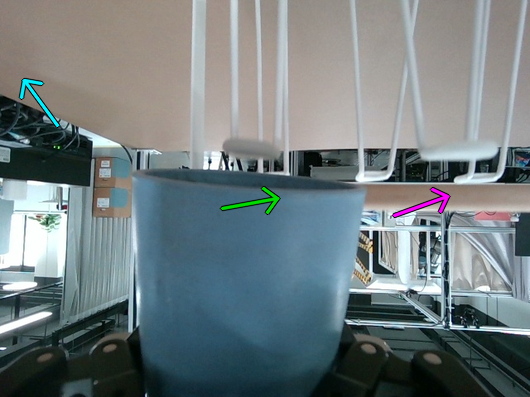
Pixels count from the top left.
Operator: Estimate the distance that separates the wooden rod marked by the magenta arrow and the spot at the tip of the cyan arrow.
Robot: ~53.3 centimeters
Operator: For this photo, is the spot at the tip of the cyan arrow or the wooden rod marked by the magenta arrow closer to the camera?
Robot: The nearer one is the wooden rod marked by the magenta arrow.
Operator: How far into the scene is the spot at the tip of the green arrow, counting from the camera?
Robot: That's 8.3 centimeters.
